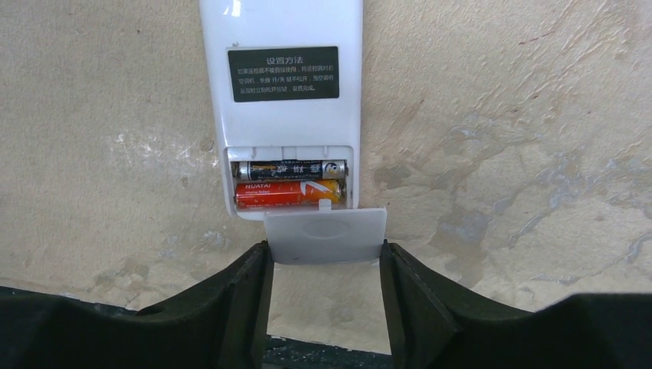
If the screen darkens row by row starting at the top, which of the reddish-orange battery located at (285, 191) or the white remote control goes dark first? The white remote control
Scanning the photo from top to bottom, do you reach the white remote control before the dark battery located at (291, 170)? Yes
